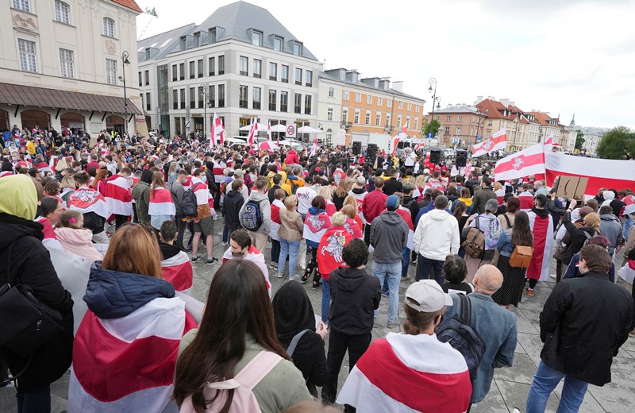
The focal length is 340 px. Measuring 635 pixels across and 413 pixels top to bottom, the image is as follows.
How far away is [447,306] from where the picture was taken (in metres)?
2.71

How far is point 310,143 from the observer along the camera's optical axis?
38688 millimetres

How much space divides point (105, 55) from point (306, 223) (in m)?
30.7

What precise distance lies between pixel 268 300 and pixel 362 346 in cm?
199

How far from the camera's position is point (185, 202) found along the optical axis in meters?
6.54

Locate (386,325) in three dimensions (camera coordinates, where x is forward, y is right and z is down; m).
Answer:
(5.00, 1.03, 1.75)

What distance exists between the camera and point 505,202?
775cm

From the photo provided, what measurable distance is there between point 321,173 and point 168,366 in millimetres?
7437

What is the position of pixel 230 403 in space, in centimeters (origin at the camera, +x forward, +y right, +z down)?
(140, -36, 81)

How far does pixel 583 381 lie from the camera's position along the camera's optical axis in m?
3.04

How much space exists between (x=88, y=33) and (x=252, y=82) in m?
17.3

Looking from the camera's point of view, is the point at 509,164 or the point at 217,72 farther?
the point at 217,72

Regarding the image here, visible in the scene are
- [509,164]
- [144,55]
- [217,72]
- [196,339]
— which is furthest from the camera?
[144,55]

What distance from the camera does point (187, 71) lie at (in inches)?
1702

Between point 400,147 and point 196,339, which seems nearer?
point 196,339

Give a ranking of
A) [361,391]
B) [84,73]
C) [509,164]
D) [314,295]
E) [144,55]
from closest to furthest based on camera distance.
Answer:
1. [361,391]
2. [314,295]
3. [509,164]
4. [84,73]
5. [144,55]

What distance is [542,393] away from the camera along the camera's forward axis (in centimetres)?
323

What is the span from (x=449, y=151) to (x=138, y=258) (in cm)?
4303

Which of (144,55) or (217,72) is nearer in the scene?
(217,72)

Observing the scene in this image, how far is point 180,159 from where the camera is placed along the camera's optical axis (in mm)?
11406

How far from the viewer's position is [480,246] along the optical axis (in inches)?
211

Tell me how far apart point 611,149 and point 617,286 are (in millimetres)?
71332

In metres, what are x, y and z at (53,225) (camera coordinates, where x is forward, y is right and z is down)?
(3.98, -3.10, 0.23)
